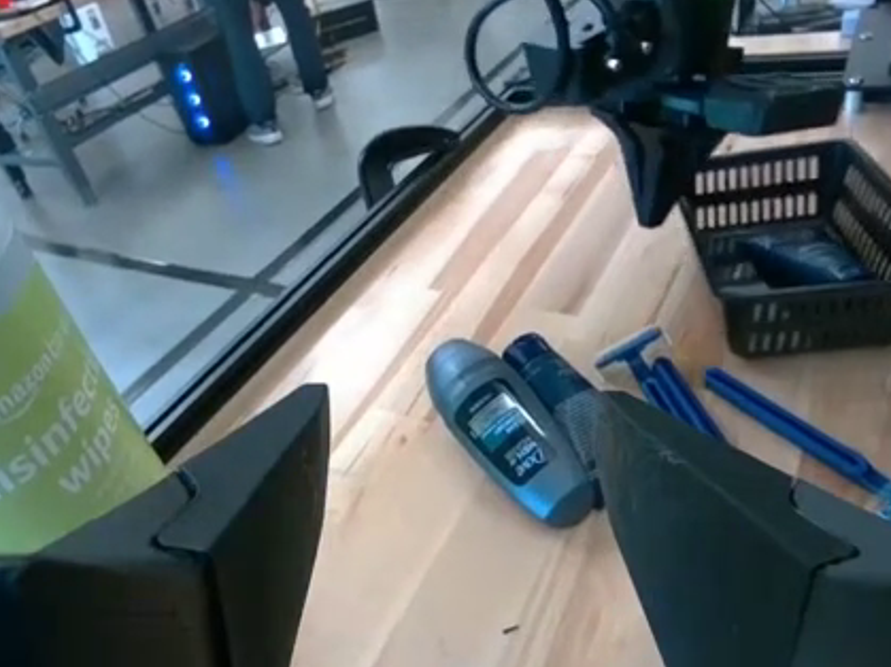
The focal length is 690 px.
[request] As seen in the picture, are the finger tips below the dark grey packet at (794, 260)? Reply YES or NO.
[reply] YES.
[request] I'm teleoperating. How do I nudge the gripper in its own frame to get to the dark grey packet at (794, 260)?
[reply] The gripper should go 21.0 centimeters to the right, 5.0 centimeters down and 27.9 centimeters forward.
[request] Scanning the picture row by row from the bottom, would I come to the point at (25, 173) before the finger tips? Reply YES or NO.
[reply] NO.
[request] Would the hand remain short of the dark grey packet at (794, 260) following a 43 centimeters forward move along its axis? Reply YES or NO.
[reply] NO.
